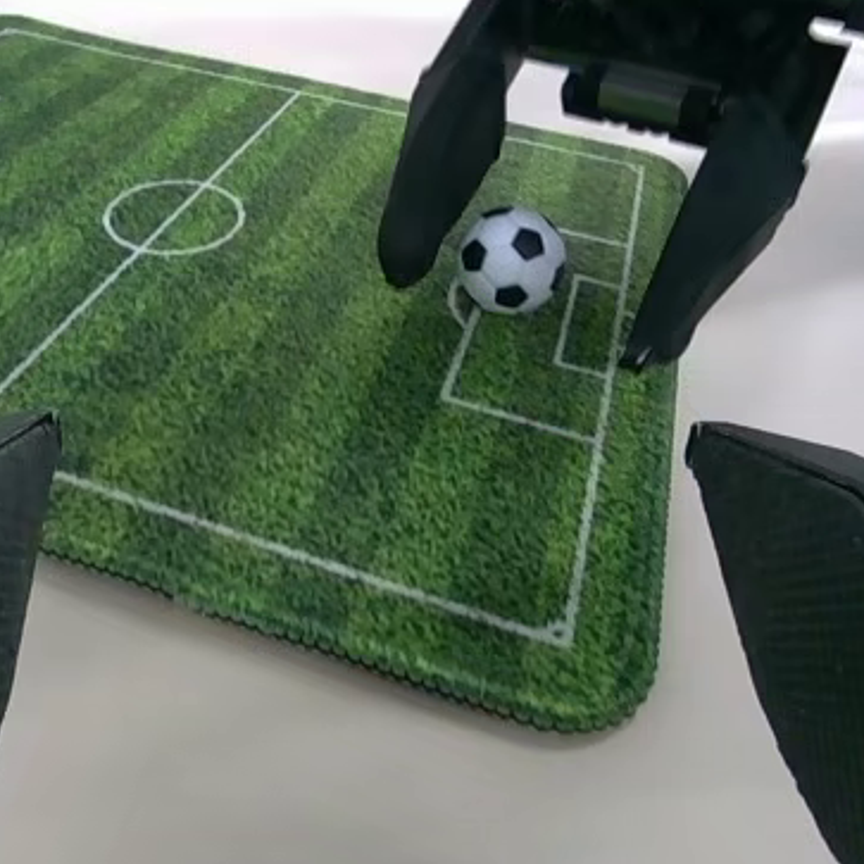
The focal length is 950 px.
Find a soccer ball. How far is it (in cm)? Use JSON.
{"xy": [512, 258], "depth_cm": 19.8}
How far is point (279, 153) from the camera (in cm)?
26.2
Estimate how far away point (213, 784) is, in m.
0.124
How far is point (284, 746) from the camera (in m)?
0.129
